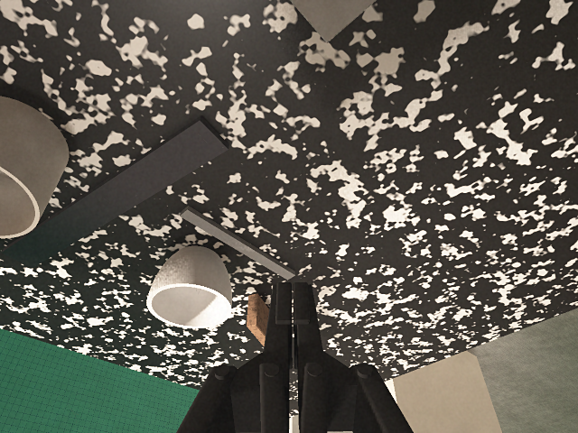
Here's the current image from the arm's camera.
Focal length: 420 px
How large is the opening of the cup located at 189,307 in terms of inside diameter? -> 2.4 inches
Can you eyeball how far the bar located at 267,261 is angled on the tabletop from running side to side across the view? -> 46 deg
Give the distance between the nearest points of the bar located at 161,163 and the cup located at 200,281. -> 2.1 inches
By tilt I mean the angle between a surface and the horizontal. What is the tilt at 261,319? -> 90 deg
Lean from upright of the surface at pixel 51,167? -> 2 deg
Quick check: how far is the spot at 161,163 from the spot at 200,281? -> 3.7 inches
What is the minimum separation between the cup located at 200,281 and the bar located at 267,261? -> 0.6 inches
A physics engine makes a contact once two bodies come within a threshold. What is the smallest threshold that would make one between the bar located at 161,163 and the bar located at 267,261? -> 1.0 inches
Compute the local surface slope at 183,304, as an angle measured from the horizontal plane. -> 80 deg
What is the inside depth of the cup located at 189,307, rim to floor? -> 1.7 inches
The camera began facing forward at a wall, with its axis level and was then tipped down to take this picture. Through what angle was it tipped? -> 44 deg
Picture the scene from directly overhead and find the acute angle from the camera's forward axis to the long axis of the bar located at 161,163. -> 56 deg
